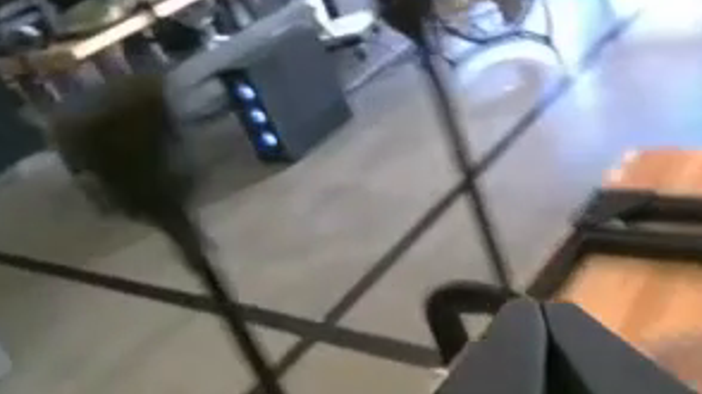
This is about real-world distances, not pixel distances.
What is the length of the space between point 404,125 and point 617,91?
1.20 m

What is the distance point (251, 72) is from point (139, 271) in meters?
1.16

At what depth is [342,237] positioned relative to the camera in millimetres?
3224

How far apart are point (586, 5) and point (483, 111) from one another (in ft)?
4.64

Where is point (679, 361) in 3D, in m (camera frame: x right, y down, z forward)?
(0.107, 0.054, 0.238)

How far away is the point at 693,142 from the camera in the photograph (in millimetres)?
2703

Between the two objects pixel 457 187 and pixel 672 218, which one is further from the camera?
pixel 457 187

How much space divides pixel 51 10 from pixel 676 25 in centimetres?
322.4

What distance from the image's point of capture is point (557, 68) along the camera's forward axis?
3.92m

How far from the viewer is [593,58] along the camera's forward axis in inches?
152.54

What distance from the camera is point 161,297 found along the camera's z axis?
135.11 inches

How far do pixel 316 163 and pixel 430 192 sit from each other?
40.24 inches

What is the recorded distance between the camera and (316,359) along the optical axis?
250.2 centimetres

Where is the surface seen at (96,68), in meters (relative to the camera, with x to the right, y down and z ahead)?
(-1.230, -0.635, 4.063)

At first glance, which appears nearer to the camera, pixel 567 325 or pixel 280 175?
pixel 567 325

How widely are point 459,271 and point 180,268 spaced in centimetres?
150.3

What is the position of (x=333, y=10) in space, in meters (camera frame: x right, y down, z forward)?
(-0.107, -1.331, 5.642)

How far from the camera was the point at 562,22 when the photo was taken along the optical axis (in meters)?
4.60

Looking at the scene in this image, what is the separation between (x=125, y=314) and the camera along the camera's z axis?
11.257ft

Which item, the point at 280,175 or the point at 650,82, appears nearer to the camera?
the point at 650,82

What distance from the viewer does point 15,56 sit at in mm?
4308

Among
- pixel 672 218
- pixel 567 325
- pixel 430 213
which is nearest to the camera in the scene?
pixel 567 325

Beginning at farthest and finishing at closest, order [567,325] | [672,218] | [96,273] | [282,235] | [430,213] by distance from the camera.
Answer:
[96,273] → [282,235] → [430,213] → [672,218] → [567,325]
